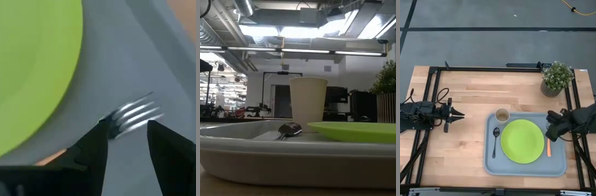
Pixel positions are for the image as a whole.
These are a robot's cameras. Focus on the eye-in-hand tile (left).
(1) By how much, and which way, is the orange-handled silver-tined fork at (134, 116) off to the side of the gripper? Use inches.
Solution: Roughly 0.3 in to the right.
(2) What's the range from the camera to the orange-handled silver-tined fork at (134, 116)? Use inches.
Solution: It's 6.4 in away.
